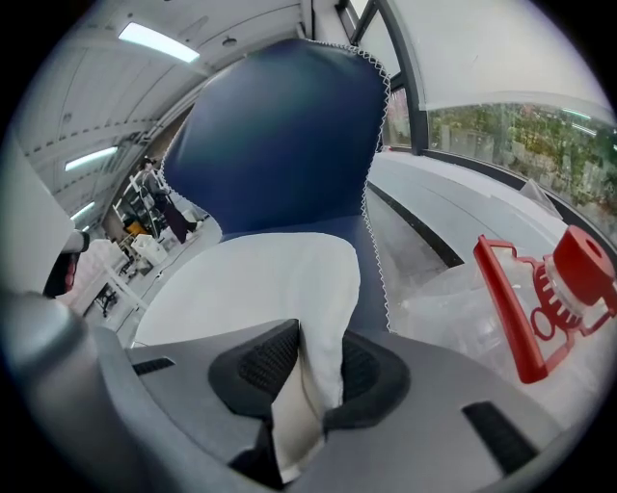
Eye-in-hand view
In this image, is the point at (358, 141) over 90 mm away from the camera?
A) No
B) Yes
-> B
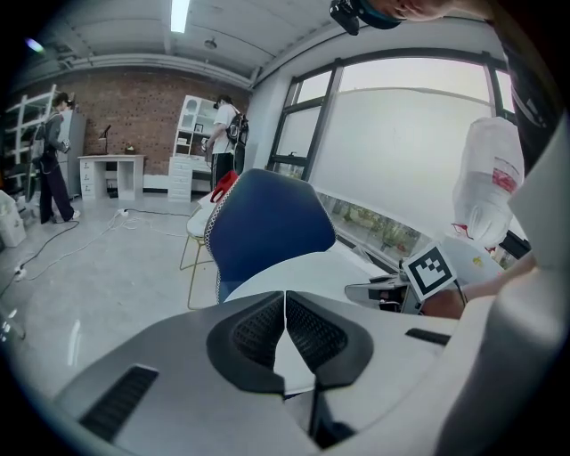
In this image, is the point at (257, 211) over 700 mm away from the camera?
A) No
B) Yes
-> A
